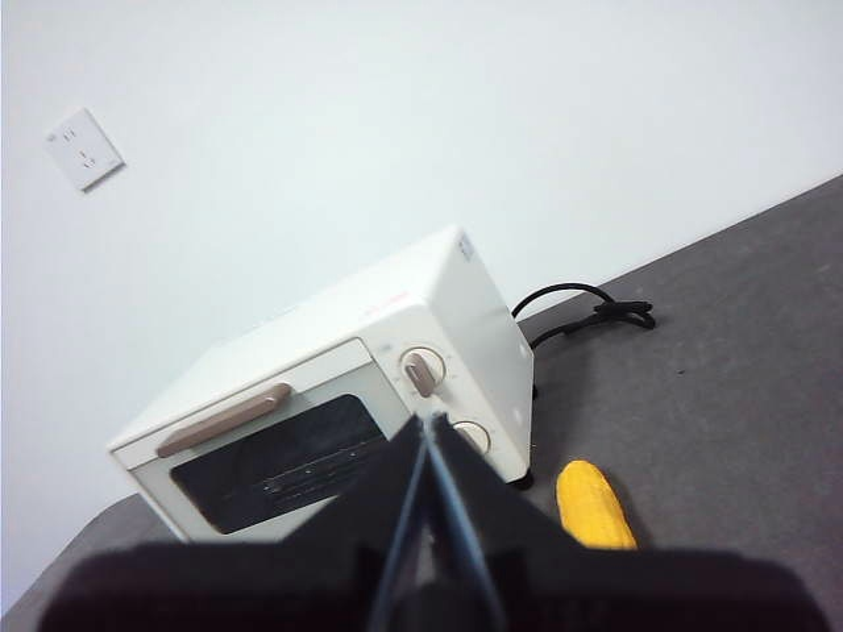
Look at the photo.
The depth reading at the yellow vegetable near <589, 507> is 410 mm.
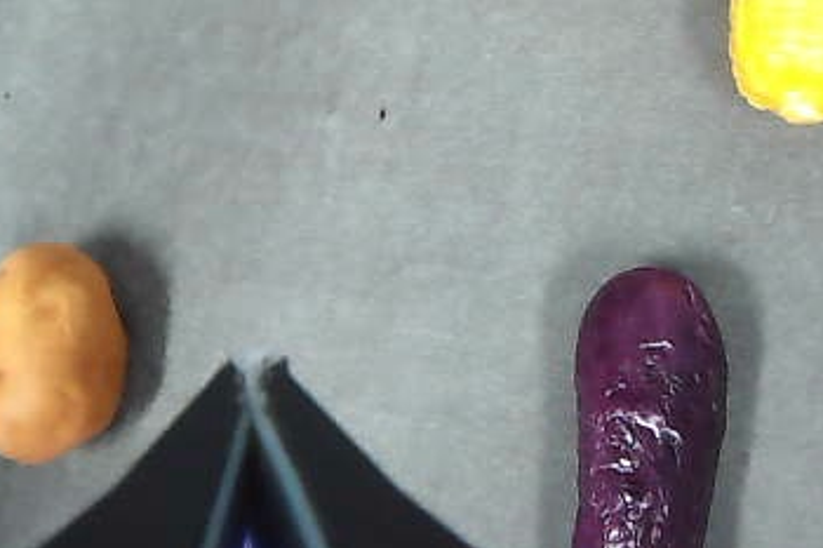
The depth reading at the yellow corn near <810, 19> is 327 mm.
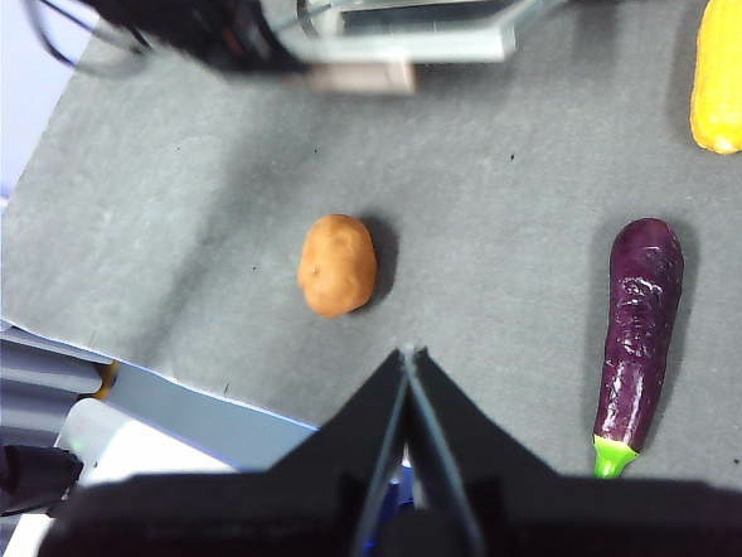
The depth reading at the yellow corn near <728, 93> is 370 mm.
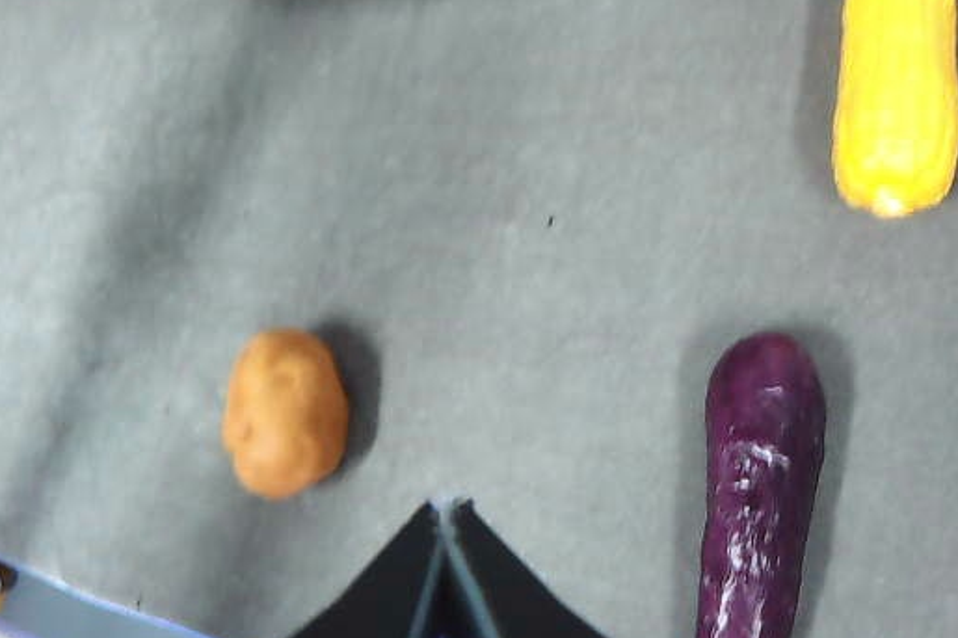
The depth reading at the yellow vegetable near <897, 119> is 321 mm.
